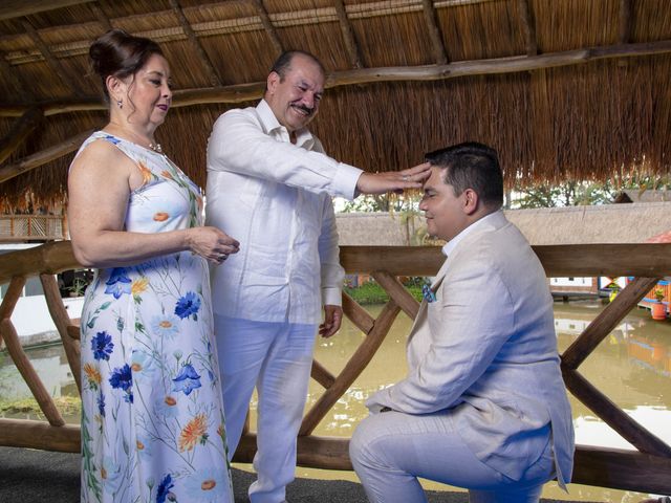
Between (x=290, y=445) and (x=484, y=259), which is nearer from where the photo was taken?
(x=484, y=259)

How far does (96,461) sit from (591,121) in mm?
2368

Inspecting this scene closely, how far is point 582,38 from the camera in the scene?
2.63m

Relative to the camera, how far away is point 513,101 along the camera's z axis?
2852 millimetres

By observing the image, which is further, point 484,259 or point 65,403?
point 65,403

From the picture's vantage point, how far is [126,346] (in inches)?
51.0

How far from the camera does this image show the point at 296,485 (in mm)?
2299

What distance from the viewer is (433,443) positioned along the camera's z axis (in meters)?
1.33

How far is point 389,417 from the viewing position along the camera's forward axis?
139cm

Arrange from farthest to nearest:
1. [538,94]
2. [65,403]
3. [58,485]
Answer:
[65,403], [538,94], [58,485]

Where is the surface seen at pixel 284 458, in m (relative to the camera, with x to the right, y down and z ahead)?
(-0.15, 0.63, 1.93)

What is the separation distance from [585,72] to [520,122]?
1.09 ft

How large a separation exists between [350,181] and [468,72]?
1462 mm

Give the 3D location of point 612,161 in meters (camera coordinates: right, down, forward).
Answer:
(1.22, -0.39, 2.79)

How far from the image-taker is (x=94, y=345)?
1323mm

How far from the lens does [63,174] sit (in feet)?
12.6

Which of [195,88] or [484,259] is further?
[195,88]

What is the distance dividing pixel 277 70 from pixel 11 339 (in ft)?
5.27

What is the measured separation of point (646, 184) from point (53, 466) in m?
3.46

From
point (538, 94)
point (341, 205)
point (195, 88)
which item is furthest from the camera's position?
point (341, 205)

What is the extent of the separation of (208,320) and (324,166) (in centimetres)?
47

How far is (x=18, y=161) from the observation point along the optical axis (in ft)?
11.9

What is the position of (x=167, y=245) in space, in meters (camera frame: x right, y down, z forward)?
(-0.34, -0.01, 1.28)
